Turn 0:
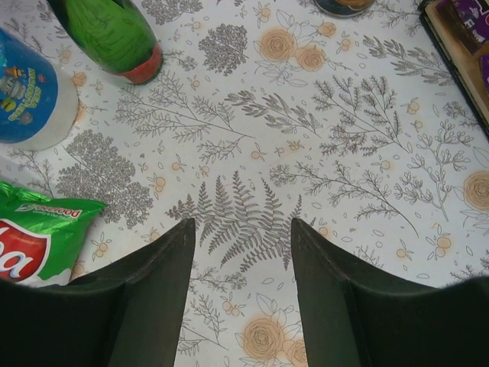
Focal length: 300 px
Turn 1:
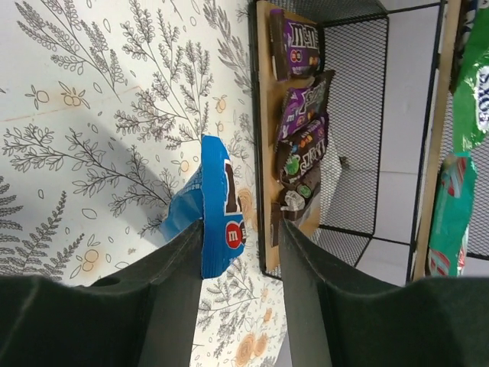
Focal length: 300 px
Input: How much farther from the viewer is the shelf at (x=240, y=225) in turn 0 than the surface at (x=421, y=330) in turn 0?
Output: Around 27.2 cm, I think.
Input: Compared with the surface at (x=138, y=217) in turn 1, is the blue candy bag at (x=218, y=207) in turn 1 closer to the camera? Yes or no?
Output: Yes
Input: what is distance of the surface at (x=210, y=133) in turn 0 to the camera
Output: Approximately 33.1 cm.
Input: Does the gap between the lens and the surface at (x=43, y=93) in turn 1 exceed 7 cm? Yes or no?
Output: Yes
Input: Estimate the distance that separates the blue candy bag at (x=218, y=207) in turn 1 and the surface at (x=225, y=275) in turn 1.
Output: About 18.4 cm apart.
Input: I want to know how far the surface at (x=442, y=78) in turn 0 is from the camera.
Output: 31.1 cm from the camera.
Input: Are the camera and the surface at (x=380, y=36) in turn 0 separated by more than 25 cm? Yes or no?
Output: Yes
